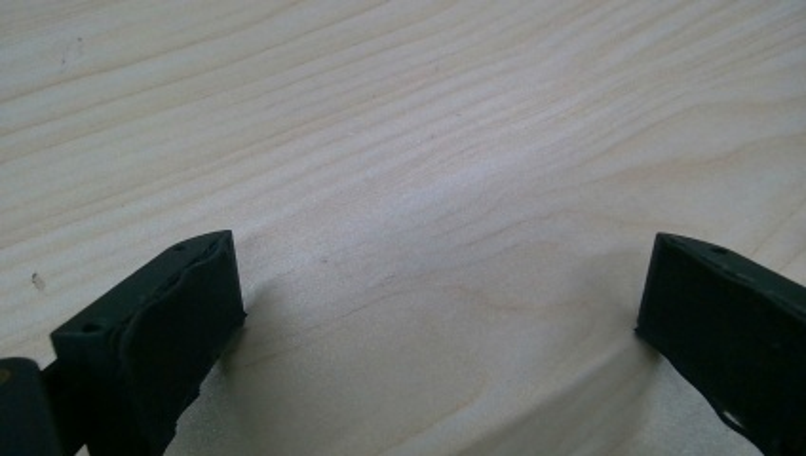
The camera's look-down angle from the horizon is 64 deg.
